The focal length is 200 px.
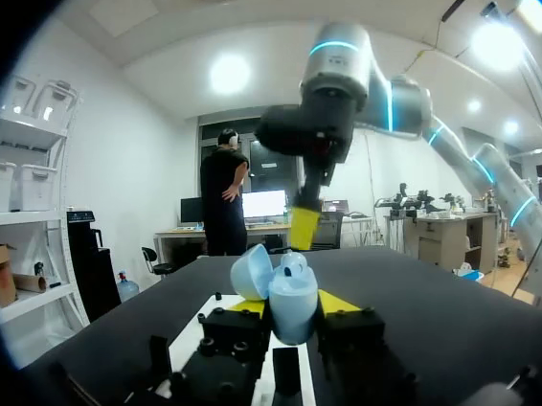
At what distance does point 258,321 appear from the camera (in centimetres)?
7.5

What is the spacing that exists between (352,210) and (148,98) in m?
3.257

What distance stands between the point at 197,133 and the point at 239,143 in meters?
0.772

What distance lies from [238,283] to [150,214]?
2508mm

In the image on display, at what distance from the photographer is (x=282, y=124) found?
0.209 metres

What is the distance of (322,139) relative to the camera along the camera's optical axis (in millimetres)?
192

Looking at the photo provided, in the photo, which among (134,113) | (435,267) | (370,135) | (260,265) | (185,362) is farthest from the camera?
(370,135)

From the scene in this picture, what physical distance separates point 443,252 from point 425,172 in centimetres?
194.1

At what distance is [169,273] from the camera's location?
1.740 metres

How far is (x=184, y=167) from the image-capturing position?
294.3cm

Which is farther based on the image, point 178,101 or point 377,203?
point 178,101

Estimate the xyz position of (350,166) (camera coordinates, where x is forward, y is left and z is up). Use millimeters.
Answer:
(2780, -1167, 559)

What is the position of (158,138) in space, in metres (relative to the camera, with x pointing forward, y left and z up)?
(2.331, 1.537, 0.885)

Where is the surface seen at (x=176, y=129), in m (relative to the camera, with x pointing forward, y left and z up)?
(2.739, 1.475, 1.139)

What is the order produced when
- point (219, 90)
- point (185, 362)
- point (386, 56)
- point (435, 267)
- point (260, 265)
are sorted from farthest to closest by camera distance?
1. point (219, 90)
2. point (386, 56)
3. point (435, 267)
4. point (185, 362)
5. point (260, 265)

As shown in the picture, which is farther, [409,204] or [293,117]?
[409,204]

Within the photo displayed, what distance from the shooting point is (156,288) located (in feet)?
1.221

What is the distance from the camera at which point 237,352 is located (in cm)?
5.9

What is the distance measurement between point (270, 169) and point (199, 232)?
4.883 feet

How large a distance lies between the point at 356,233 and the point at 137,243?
2.729m

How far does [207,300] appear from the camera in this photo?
323mm

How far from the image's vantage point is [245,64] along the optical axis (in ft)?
6.211

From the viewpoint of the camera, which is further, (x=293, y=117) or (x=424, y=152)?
(x=424, y=152)
